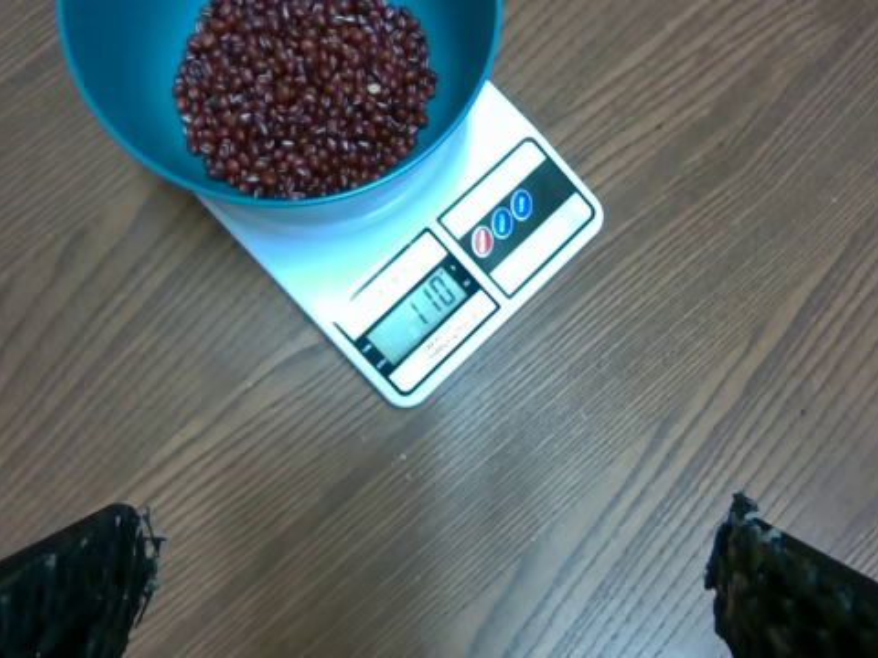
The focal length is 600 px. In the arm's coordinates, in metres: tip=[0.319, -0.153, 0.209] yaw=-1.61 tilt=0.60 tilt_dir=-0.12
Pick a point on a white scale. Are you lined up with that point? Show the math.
White scale: pixel (408, 275)
Spot straight below the gripper: (411, 453)
Gap right in the picture ≈ -0.003 m
Gap up in the picture ≈ 0.089 m
Picture right, in the arm's axes = (cos(yaw), sin(yaw)) = (cos(-1.61), sin(-1.61)) = (-0.039, -0.999)
Picture up, in the arm's axes = (-sin(yaw), cos(yaw)) = (0.999, -0.039)
Move = gap right × picture right + gap up × picture up = -0.003 × (-0.039, -0.999) + 0.089 × (0.999, -0.039) = (0.089, 0.000) m
Goal = tip + move = (0.319, -0.153) + (0.089, 0.000) = (0.408, -0.153) m
Length of the move = √(0.089² + 0.000²) = 0.089 m
Lined up (within 0.02 m)? 0.089 ≥ 0.02, so no
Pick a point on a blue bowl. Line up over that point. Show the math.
Blue bowl: pixel (125, 35)
Spot straight below the gripper: (411, 453)
Gap right in the picture ≈ -0.125 m
Gap up in the picture ≈ 0.176 m
Picture right, in the arm's axes = (cos(yaw), sin(yaw)) = (cos(-1.61), sin(-1.61)) = (-0.039, -0.999)
Picture up, in the arm's axes = (-sin(yaw), cos(yaw)) = (0.999, -0.039)
Move = gap right × picture right + gap up × picture up = -0.125 × (-0.039, -0.999) + 0.176 × (0.999, -0.039) = (0.181, 0.118) m
Goal = tip + move = (0.319, -0.153) + (0.181, 0.118) = (0.500, -0.035) m
Length of the move = √(0.181² + 0.118²) = 0.216 m
Lined up before the move (within 0.02 m)? 0.216 ≥ 0.02, so no
